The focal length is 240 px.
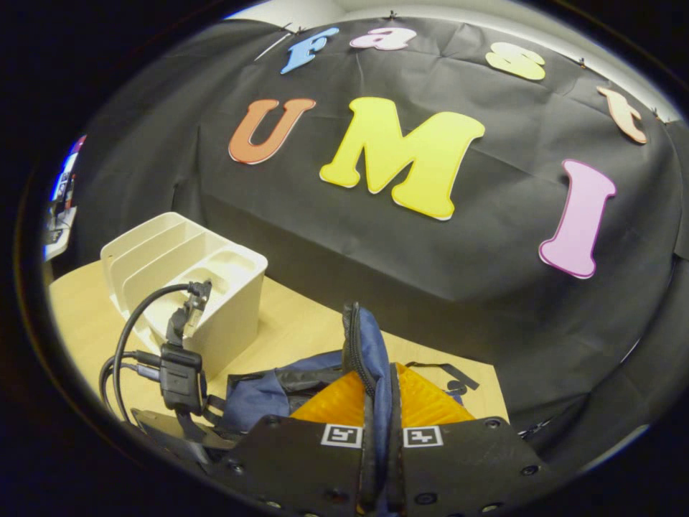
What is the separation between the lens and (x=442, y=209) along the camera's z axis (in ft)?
1.479

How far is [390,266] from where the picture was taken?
0.519 meters

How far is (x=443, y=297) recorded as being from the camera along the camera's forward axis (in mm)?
475

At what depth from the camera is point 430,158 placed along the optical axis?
0.444 meters

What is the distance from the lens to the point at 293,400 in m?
0.299

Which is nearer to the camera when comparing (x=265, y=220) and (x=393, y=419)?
(x=393, y=419)

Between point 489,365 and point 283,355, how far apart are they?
569 mm

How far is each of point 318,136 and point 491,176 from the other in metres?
0.465

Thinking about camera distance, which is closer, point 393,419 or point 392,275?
point 393,419

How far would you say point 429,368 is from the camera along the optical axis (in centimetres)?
47.3

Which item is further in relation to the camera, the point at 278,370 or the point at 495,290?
the point at 495,290

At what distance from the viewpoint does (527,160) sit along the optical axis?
0.336 meters

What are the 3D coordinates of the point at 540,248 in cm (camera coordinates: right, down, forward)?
(39.7, -2.7, 33.9)

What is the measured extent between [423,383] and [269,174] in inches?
27.80

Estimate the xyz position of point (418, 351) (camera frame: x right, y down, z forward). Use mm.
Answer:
(186, 281, 536)

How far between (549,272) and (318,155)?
0.659m

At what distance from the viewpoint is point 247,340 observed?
39.9 centimetres

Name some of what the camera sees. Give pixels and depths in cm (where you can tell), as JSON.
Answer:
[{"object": "light wooden table", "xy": [87, 324]}, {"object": "black cloth wall", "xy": [428, 250], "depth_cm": 47.9}]
